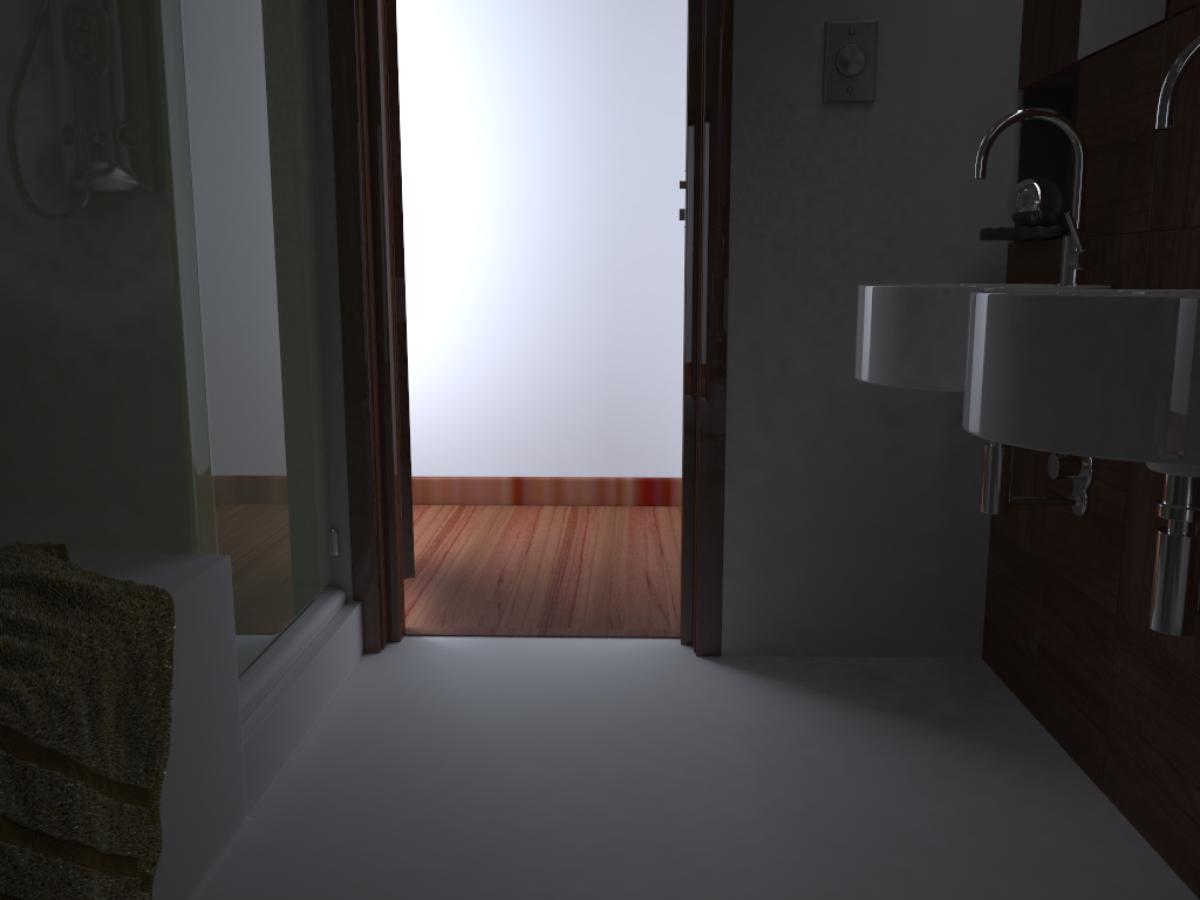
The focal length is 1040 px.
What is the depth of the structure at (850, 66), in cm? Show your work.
Edges: (851, 21), (848, 101)
Actual size ≈ 16.9 cm
Apparent size = √((851 − 848)² + (101 − 21)²) = 80 px
Depth = focal length × actual size ÷ apparent size = 1040 × 16.9 ÷ 80 = 219.7 cm
